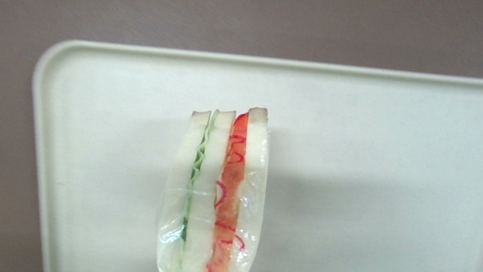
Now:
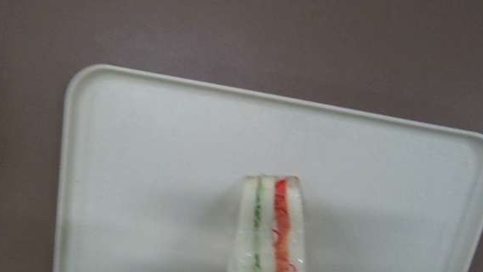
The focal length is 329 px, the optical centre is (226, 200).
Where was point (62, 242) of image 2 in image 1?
[51, 255]
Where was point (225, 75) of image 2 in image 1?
[221, 41]
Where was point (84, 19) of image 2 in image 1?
out of view
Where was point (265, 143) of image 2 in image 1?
[274, 118]
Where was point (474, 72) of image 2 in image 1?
out of view
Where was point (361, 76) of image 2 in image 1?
[382, 28]
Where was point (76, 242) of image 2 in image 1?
[67, 253]
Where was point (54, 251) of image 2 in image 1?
[44, 265]
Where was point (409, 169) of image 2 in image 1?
[442, 133]
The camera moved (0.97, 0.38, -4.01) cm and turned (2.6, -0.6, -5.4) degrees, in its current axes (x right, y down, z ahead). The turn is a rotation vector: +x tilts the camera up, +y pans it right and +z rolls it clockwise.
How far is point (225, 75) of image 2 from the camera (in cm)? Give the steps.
Same point in image 1: (221, 41)
Lens distortion: small
Without the rotation = (221, 41) rotated by (-2.6, 0.6, 5.4) degrees = (238, 59)
Disparity in y = 59 - 75 = -16 px
Pixels from centre = 59 - 200 = -141 px
Depth = (focal length * move down - pixels from centre * move ahead) / disparity = (329 * 0.38 - (-141) * (-4.01)) / (-16) = (125.02 - 565.41) / (-16) = -440.39 / (-16) = 27.5 cm
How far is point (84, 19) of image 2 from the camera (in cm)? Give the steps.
Same point in image 1: out of view, so can't triangulate
Depth ~ 27.4 cm
